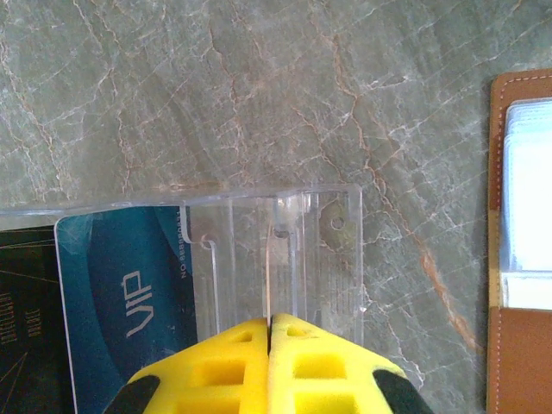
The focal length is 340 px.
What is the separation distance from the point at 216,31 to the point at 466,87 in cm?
12.3

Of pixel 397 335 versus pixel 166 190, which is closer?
pixel 397 335

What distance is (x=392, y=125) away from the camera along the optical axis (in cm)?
15.8

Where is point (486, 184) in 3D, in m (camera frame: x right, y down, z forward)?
(0.097, -0.011, 0.152)

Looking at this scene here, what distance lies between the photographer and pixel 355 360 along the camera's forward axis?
0.217 feet

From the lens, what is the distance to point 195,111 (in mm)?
180

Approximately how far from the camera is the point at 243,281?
0.183 meters

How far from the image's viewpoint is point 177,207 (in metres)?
0.131

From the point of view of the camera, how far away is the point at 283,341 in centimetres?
7.4

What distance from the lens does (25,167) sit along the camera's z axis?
21.1 cm

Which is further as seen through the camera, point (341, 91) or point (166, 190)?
point (166, 190)

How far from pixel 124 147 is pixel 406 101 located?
0.151 meters

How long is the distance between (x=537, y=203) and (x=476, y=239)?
1.09 inches

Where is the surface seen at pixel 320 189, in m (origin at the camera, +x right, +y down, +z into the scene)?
(0.024, -0.009, 0.169)

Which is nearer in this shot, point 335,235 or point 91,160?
point 335,235

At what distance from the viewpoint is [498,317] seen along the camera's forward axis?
0.504ft

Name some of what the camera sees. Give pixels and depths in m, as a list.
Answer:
- blue VIP card (121,293): 0.107 m

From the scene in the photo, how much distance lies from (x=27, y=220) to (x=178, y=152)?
93mm
